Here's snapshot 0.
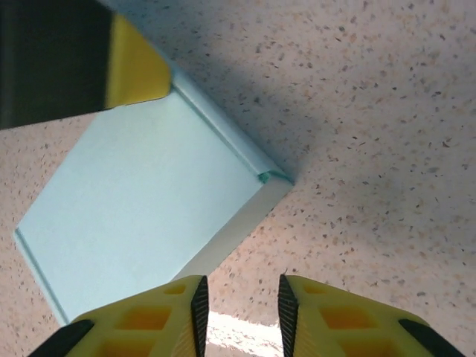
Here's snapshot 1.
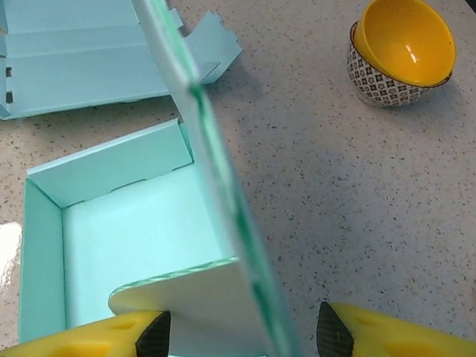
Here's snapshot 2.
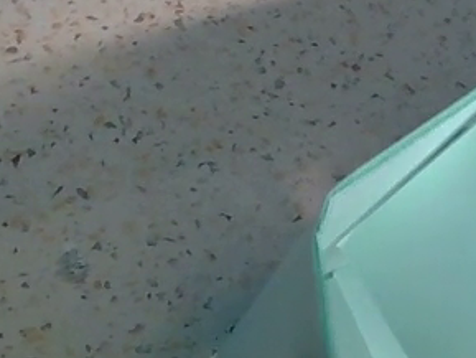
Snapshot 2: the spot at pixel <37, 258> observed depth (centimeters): 17.2
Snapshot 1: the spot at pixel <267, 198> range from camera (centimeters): 32.2
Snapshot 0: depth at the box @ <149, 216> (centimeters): 14.8
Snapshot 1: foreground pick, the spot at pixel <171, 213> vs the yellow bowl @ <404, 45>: spot at pixel <171, 213>
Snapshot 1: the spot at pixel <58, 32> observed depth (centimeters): 39.5
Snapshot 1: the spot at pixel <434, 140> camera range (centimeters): 40.5
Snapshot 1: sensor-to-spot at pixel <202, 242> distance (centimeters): 22.3
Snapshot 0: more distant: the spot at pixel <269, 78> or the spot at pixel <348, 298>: spot at pixel <269, 78>
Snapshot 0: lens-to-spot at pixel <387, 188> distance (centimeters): 14.4
